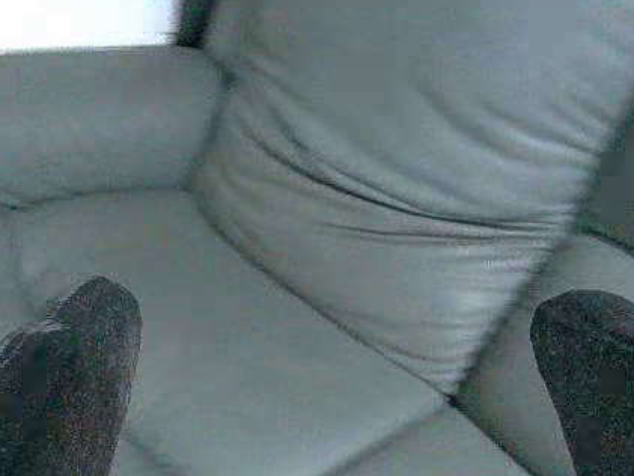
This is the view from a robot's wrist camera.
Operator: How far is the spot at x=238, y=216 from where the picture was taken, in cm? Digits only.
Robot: 82.8
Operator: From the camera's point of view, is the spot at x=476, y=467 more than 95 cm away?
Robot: no
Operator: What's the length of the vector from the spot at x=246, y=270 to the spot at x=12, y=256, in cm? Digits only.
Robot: 28.6
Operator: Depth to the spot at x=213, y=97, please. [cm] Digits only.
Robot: 96.4
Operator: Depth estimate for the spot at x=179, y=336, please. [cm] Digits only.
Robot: 66.4
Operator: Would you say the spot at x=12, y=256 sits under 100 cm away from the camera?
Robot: yes
